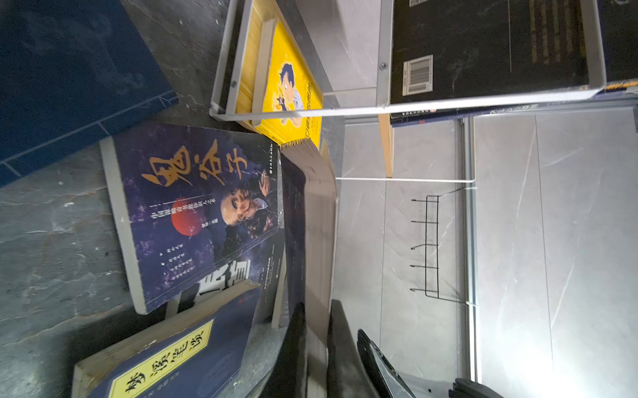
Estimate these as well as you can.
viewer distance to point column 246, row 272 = 323 mm
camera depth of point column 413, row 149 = 917 mm
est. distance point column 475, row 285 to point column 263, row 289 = 739 mm
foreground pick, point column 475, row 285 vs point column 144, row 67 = point column 144, row 67
